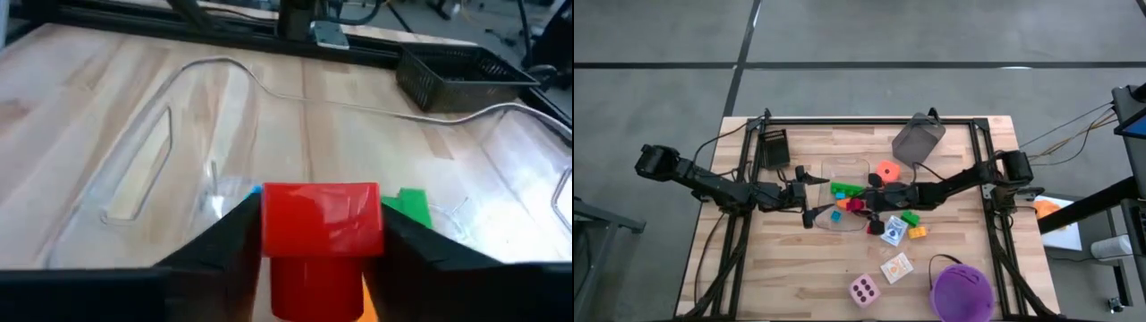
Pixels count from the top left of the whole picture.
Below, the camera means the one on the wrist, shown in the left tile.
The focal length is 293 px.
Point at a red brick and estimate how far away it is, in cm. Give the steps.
Position in the image: (322, 224)
Edges: (263, 252), (382, 252)
Span in pixels = 382 - 263 = 119 px
Real span ≈ 3.3 cm
Distance from the camera = focal length × real span / span in pixels = 293 × 3.3 / 119 = 8.1 cm
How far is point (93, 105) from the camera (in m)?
0.302
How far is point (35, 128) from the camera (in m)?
0.268
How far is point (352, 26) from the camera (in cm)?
54.2
